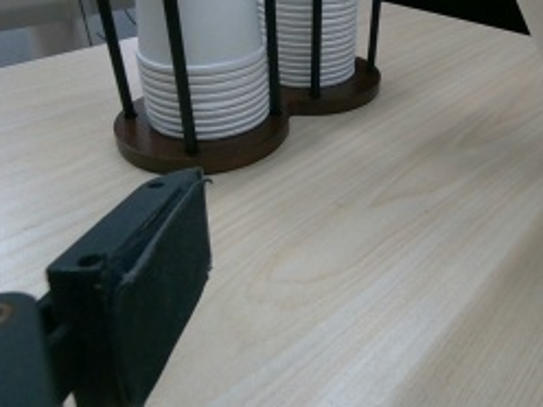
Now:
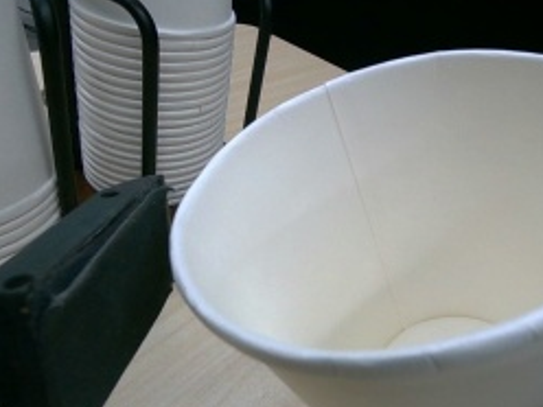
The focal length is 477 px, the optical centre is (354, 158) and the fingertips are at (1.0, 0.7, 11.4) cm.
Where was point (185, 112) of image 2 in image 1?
[335, 6]
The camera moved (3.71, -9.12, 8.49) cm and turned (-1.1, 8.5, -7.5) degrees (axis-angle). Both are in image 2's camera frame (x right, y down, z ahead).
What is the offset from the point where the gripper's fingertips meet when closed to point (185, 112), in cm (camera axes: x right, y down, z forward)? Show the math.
Same point in image 1: (335, 6)
Lens distortion: small
Without the rotation = (335, 6) rotated by (1.1, -8.5, 7.5) degrees = (284, -12)
Shift in y = -12 - 112 = -124 px
Pixels from centre = -12 - 158 = -170 px
Depth = (focal length × move down - pixels from centre × move ahead) / shift = (477 × (-9.12) - (-170) × 8.49) / (-124) = (-4350.24 - (-1443.3)) / (-124) = -2906.94 / (-124) = 23.4 cm
Right of the camera = (x - centre x) × depth / focal length = (185 - 354) × 23.4 / 477 = -8.3 cm
Down from the camera = (y - centre y) × depth / focal length = (112 - 158) × 23.4 / 477 = -2.3 cm
Offset = (right, down, depth) - fingertips = (-8.3, -2.3, 23.4) - (1.0, 0.7, 11.4) = (-9.3, -3.0, 12.0) cm
Between the fingers? no
